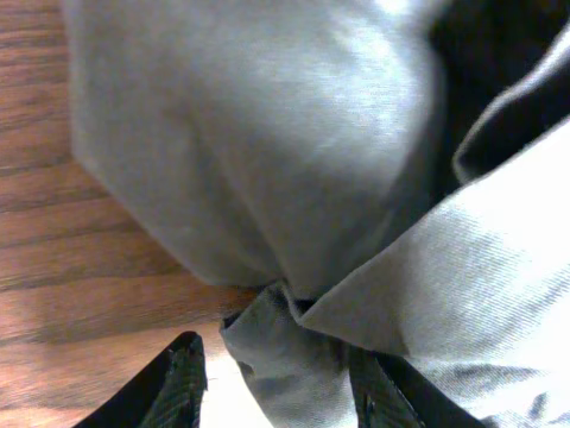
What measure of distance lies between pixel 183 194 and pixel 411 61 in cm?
6.9

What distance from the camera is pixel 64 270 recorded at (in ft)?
0.348

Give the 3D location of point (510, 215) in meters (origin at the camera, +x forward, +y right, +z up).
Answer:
(0.075, 0.044, 0.000)

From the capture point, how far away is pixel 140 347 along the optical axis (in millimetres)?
110

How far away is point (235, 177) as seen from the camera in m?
0.100

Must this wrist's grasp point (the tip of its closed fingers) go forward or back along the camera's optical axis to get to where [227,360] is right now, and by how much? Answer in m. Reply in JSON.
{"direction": "forward", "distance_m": 0.020}

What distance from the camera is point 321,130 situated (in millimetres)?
96

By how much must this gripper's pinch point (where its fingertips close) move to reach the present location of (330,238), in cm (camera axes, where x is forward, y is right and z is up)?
(0.4, 1.4, 2.8)

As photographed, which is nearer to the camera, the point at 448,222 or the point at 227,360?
the point at 448,222

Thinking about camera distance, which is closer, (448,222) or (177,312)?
(448,222)

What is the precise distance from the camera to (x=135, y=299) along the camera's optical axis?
11.0cm

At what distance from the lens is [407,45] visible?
9.9 centimetres

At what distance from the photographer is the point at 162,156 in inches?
4.10

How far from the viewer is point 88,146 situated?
10.6cm

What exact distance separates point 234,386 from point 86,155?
8.0 cm

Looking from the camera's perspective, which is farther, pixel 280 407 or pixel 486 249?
pixel 280 407

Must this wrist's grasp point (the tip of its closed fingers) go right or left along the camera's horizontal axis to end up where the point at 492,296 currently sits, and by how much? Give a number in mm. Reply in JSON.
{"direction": "right", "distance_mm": 44}

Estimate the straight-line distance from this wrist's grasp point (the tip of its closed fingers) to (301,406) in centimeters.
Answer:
2.9

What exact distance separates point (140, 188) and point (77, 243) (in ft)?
0.078

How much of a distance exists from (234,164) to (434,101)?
0.054m

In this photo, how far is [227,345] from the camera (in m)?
0.111

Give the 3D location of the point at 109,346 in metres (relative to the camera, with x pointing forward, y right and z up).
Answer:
(0.109, -0.050, -0.038)

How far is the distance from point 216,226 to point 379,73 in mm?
58

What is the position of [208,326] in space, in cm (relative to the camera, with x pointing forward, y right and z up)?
(11.4, -2.3, -3.3)
